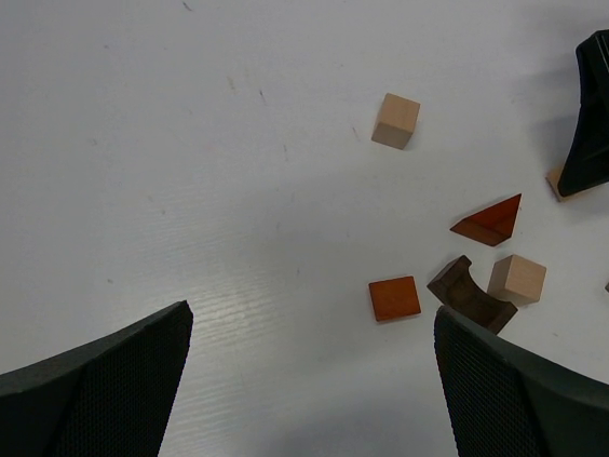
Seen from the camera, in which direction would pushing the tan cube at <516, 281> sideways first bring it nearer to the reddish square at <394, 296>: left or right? Left
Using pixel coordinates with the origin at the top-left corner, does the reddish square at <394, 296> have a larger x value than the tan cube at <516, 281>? No
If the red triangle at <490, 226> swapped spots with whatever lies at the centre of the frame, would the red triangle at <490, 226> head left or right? Left
